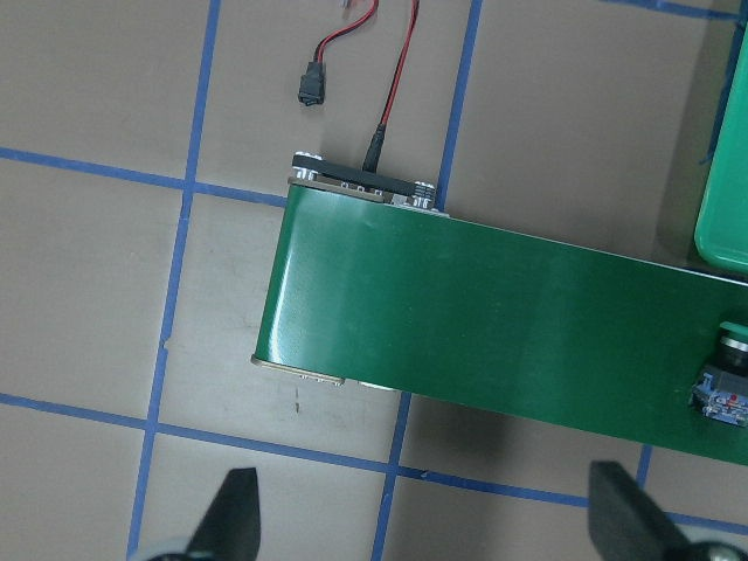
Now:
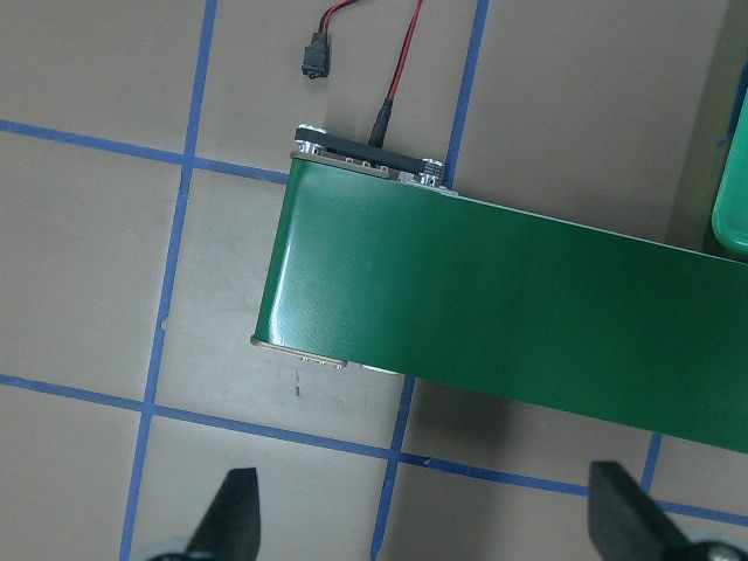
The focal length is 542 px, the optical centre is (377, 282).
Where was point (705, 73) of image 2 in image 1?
[685, 96]
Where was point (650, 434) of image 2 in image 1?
[640, 445]
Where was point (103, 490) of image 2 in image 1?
[107, 507]
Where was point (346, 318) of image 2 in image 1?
[343, 337]
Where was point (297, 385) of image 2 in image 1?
[297, 401]
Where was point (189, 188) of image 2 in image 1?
[190, 212]
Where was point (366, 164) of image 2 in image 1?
[360, 188]
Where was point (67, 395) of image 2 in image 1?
[72, 415]
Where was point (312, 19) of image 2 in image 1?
[307, 49]
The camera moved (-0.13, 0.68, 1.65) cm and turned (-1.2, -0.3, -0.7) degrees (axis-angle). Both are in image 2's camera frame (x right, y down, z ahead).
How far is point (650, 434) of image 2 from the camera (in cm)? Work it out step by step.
Same point in image 1: (640, 445)
Lens distortion: small
Without the rotation = (640, 445) rotated by (1.2, 0.3, 0.7) degrees = (640, 436)
Shift in x = 640 - 650 = -10 px
Pixels from centre = 640 - 377 = 263 px
Depth = (focal length × move right - pixels from centre × move ahead) / shift = (542 × (-0.13) - 263 × 1.65) / (-10) = (-70.46 - 433.95) / (-10) = -504.41 / (-10) = 50.4 cm
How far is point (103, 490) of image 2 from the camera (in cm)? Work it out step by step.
Same point in image 1: (107, 507)
Lens distortion: small
Without the rotation = (107, 507) rotated by (1.2, 0.3, 0.7) degrees = (110, 490)
Shift in x = 110 - 103 = 7 px, too small to triangulate
Estimated depth ≈ 52.5 cm
